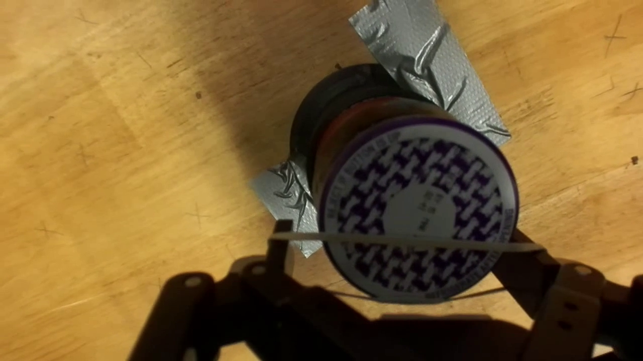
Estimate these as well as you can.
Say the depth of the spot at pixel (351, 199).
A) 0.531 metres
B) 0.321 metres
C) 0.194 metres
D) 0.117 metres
D)
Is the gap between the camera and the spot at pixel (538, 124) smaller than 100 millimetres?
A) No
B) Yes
A)
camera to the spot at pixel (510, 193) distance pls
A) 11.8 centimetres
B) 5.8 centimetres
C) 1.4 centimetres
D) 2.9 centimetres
A)
